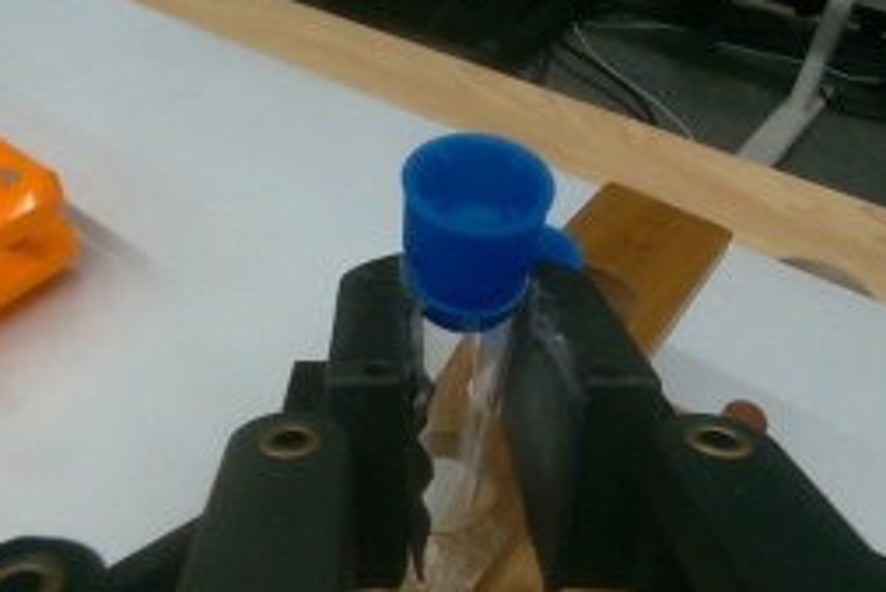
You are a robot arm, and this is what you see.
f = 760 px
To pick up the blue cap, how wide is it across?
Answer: 1.5 centimeters
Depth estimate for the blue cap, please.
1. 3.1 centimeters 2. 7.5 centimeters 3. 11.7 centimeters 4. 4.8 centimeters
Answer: 2. 7.5 centimeters
